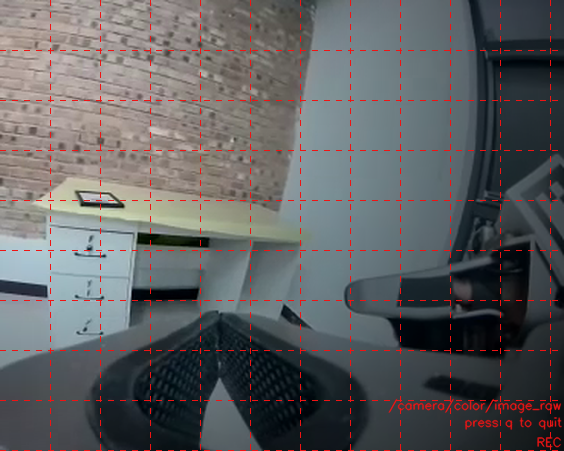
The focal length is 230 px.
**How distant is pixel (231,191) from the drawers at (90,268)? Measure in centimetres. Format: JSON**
{"value_cm": 102.7}

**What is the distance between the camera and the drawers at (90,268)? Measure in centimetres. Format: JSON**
{"value_cm": 63.9}

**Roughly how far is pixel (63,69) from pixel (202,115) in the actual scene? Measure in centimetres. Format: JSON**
{"value_cm": 84.4}

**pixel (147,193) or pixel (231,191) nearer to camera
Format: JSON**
{"value": "pixel (147,193)"}

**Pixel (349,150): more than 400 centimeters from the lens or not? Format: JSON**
{"value": false}

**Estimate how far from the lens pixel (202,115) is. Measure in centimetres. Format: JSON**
{"value_cm": 124.2}

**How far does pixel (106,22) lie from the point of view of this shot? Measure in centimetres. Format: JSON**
{"value_cm": 71.7}

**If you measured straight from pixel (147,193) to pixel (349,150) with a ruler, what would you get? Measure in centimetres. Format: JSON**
{"value_cm": 120.7}

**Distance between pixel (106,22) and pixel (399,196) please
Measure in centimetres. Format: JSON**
{"value_cm": 183.8}

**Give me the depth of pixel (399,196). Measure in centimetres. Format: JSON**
{"value_cm": 120.8}

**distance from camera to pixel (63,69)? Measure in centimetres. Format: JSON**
{"value_cm": 67.0}

